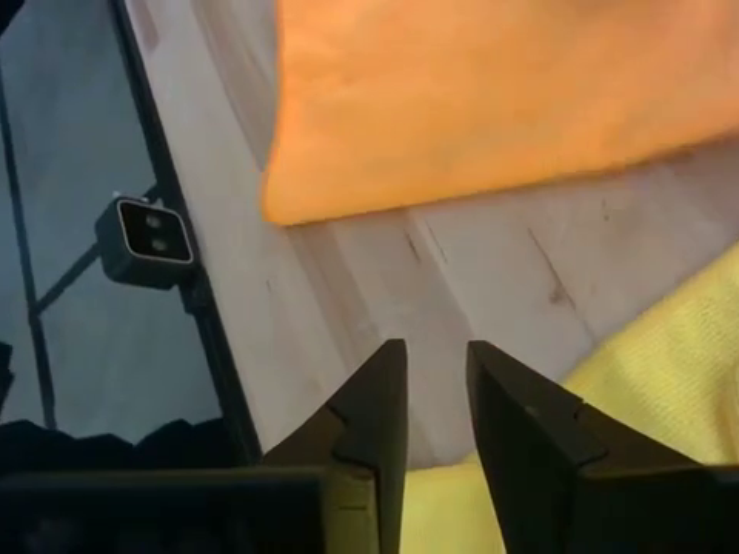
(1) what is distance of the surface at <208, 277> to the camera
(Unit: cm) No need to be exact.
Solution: 33 cm.
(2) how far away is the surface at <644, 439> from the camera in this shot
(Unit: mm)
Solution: 63 mm.
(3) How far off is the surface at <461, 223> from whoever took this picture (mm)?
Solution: 239 mm.
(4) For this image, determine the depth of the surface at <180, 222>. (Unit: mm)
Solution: 335 mm.
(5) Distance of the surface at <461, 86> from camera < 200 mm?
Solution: No.
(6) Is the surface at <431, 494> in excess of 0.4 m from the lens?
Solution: No.
